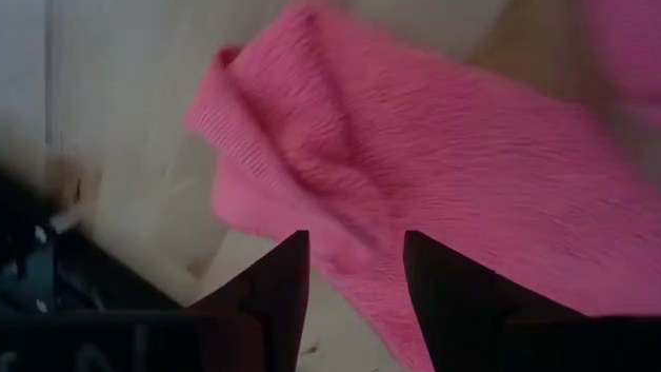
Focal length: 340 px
<question>the spot at [383, 340] or the spot at [241, 21] nearer to camera</question>
<answer>spot at [241, 21]</answer>
<question>What's the distance from my viewpoint to the spot at [513, 178]? Report lengths in mm. Just the number.</question>
<answer>132</answer>
<question>How distant is the spot at [241, 21] from the spot at [513, 178]? Report lengths in mm. Just the number.</question>
<answer>126</answer>
<question>Work out how far the spot at [572, 90] is from the camera's viewpoint. Report lengths in mm. Just the number.</question>
<answer>113</answer>
<question>Find the distance between the spot at [553, 216] and the camera. Report lengths in mm. Just the number.</question>
<answer>133</answer>
